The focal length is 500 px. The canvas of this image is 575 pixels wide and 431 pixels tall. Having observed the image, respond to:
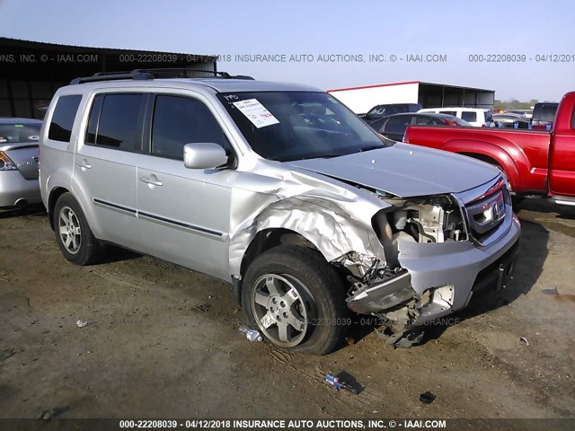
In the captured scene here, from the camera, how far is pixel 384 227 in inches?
120

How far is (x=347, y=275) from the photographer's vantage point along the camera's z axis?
3248mm

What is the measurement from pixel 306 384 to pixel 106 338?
1.62 m

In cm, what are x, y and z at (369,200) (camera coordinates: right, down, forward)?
(49, -9, 298)

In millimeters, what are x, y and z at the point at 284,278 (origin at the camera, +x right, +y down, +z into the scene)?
(-21, 418, 3275)

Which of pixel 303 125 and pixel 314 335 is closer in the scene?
pixel 314 335

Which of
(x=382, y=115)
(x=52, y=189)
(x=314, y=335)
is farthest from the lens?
(x=382, y=115)

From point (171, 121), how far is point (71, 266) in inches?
90.6

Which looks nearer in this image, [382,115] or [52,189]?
[52,189]

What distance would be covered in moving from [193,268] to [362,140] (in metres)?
1.81

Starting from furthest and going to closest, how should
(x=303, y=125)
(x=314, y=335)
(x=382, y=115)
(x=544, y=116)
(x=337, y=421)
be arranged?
(x=382, y=115) → (x=544, y=116) → (x=303, y=125) → (x=314, y=335) → (x=337, y=421)

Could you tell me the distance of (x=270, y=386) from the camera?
308cm

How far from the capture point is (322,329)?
3232 millimetres

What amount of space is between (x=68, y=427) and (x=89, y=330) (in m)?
1.20

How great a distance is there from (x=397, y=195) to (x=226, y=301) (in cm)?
202

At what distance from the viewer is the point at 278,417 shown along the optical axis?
110 inches

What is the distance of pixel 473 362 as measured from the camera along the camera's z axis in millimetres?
3328

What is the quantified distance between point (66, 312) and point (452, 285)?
123 inches

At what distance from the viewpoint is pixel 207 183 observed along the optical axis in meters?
3.66

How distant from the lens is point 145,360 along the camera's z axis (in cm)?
340

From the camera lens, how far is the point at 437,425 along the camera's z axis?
2727 millimetres

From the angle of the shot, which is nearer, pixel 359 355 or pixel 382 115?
pixel 359 355

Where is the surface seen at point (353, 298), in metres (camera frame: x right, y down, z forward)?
(0.40, 0.50, 3.01)
